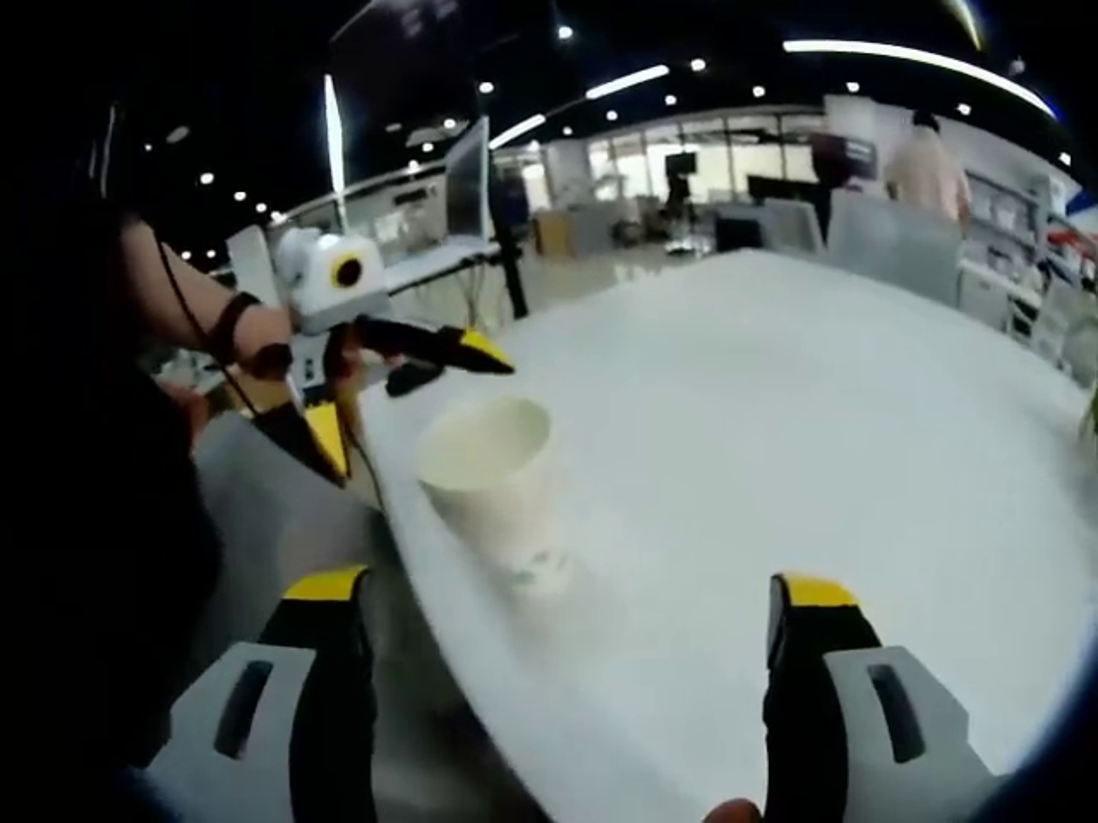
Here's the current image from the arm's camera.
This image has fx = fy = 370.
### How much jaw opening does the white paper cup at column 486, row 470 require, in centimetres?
5.9cm

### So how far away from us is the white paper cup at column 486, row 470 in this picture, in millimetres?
192mm

